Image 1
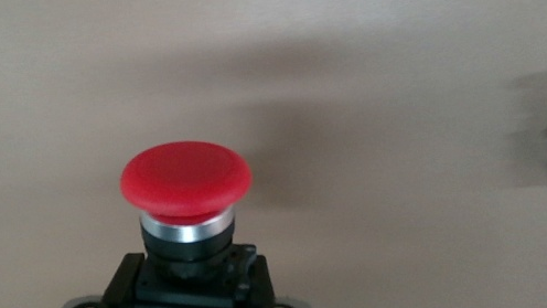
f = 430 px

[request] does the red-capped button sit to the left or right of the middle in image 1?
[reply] left
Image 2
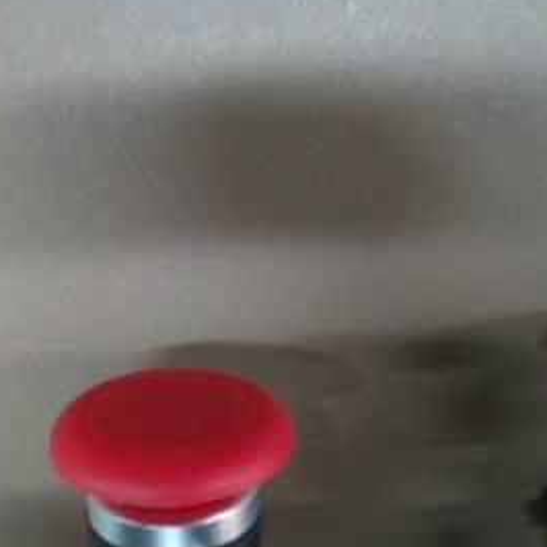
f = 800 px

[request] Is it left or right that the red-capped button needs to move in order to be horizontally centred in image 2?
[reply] right
